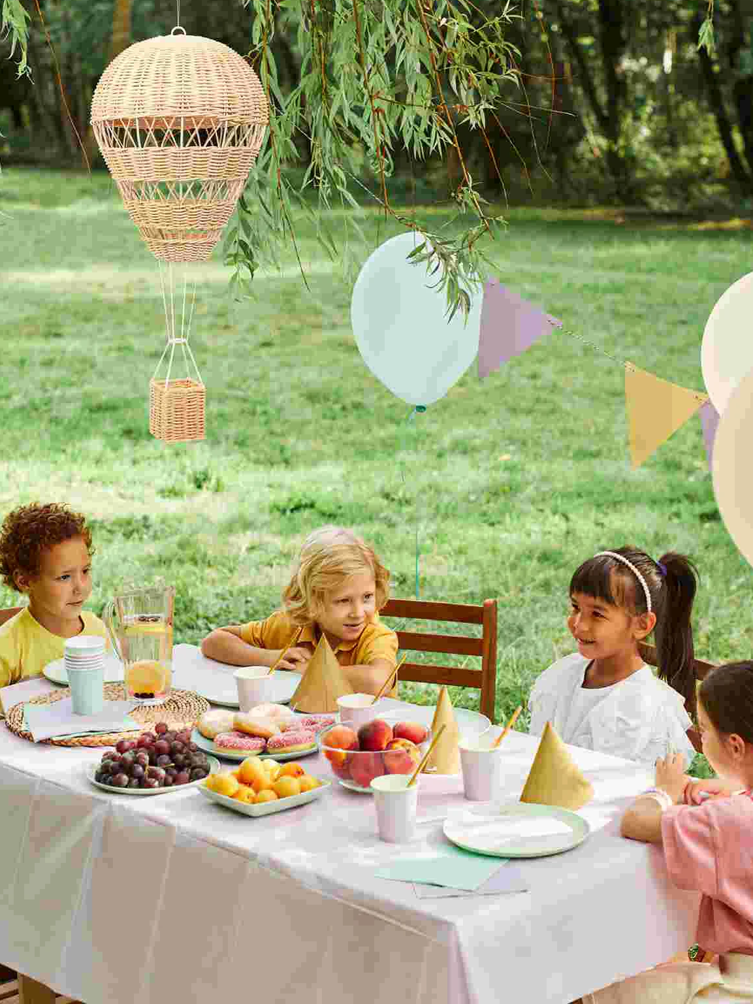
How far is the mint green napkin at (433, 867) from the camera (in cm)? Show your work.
Edges: (387, 860), (496, 873)
Real span ≈ 19.4 cm
Span in pixels = √((496 - 387)² + (873 - 860)²) = 110 px
Focal length ≈ 1440 px
Distance from the camera = focal length · real span / span in pixels = 1440 · 19.4 / 110 = 254.0 cm
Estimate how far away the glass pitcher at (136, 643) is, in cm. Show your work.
Edges: (142, 586), (142, 702)
Real span ≈ 28.0 cm
Span in pixels = 702 - 586 = 116 px
Distance from the camera = focal length · real span / span in pixels = 1440 · 28.0 / 116 = 347.6 cm
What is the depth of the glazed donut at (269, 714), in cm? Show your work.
Edges: (252, 707), (287, 728)
Real span ≈ 9.3 cm
Span in pixels = √((287 - 252)² + (728 - 707)²) = 41 px
Distance from the camera = focal length · real span / span in pixels = 1440 · 9.3 / 41 = 326.6 cm
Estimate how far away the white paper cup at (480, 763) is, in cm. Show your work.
Edges: (478, 734), (484, 802)
Real span ≈ 13.8 cm
Span in pixels = √((484 - 478)² + (802 - 734)²) = 68 px
Distance from the camera = focal length · real span / span in pixels = 1440 · 13.8 / 68 = 292.2 cm
